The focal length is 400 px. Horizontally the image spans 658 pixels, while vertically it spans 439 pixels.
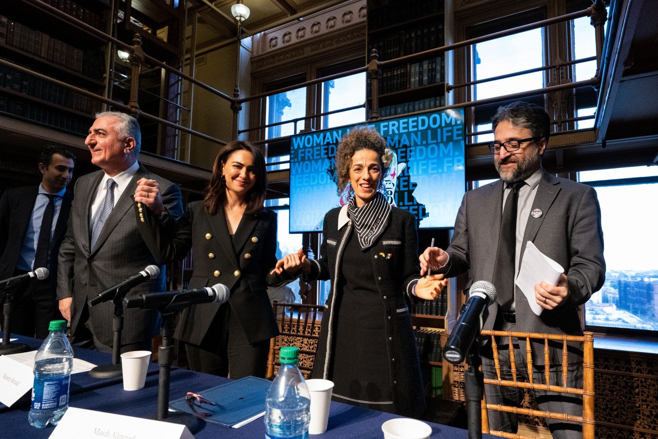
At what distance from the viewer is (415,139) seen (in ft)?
11.3

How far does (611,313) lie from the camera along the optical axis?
318cm

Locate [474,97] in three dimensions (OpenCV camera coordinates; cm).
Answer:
(159, -131, 425)

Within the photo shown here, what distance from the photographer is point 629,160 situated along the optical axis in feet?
9.46

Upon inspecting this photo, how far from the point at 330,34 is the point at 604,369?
4816mm

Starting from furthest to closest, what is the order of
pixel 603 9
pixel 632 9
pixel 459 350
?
pixel 603 9, pixel 632 9, pixel 459 350

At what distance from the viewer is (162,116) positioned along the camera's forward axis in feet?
17.6

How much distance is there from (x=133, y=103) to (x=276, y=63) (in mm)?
2839

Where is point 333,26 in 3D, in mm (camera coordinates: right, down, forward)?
(73, -2553, 5350)

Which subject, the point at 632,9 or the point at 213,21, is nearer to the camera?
the point at 632,9

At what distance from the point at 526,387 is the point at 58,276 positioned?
194 cm

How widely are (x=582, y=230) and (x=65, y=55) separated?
492 centimetres

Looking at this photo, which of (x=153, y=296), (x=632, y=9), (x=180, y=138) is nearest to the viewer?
(x=153, y=296)

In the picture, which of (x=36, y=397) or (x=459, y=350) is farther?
(x=36, y=397)

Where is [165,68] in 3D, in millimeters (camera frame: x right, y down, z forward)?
(-1468, -1366, 3745)

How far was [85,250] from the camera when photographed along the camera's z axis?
5.58 ft

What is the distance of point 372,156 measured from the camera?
1.55m

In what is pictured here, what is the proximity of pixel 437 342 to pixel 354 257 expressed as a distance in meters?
1.88

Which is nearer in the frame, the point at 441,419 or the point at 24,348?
the point at 24,348

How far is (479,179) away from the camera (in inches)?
142

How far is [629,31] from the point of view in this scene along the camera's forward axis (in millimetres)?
1421

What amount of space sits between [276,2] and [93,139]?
455cm

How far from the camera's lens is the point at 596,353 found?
244cm
